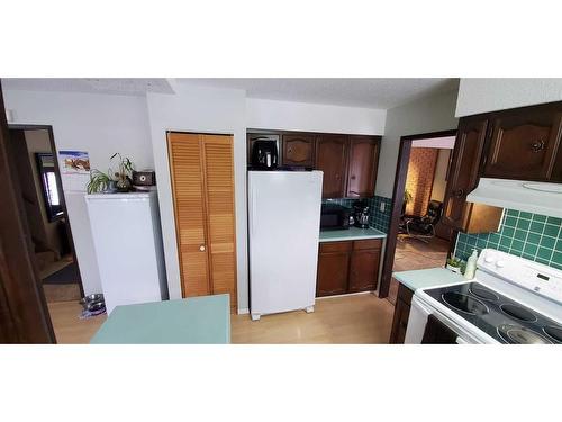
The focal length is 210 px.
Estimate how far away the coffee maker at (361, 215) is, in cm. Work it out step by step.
Edge pixels: (363, 199), (363, 228)
True size ≈ 38.0 cm
Apparent size = 228 - 199 = 29 px
Distance from the camera = focal length · true size / apparent size = 210 · 38.0 / 29 = 275.2 cm
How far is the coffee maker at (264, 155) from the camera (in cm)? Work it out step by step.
Edge pixels: (264, 138), (264, 169)
True size ≈ 29.8 cm
Apparent size = 169 - 138 = 31 px
Distance from the camera = focal length · true size / apparent size = 210 · 29.8 / 31 = 201.9 cm
